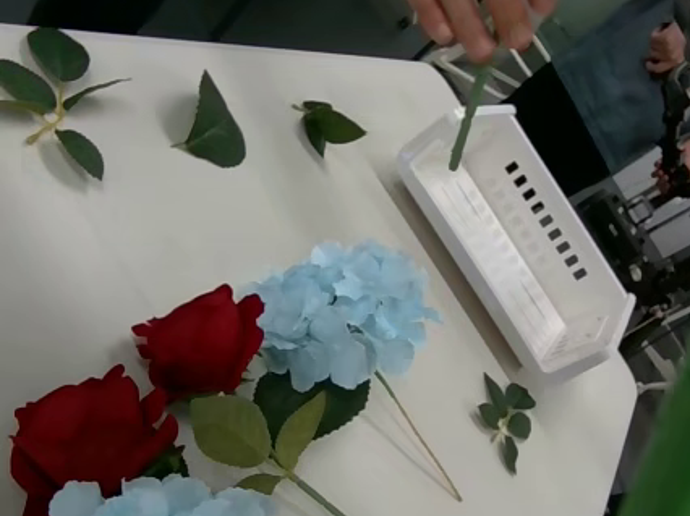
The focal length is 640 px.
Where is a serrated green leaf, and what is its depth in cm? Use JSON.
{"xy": [222, 427], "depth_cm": 40.5}
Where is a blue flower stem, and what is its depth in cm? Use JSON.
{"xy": [392, 395], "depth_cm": 61.7}
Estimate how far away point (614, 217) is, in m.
4.483
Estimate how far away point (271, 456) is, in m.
0.444
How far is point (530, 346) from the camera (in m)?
0.806
